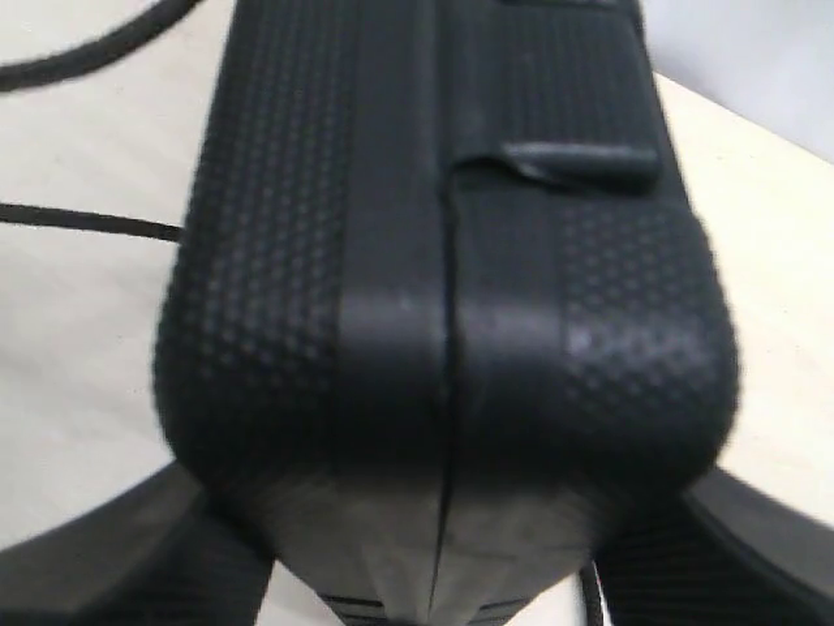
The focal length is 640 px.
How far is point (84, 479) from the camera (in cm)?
25.3
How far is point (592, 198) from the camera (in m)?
0.063
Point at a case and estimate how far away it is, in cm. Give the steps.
Location: (442, 260)
Endpoints: (162, 313), (729, 313)
Size in the image = 729 − 162 = 567 px
True size ≈ 5.2 cm
Depth = focal length × true size ÷ size in the image = 640 × 5.2 ÷ 567 = 5.9 cm
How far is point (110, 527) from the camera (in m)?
0.070
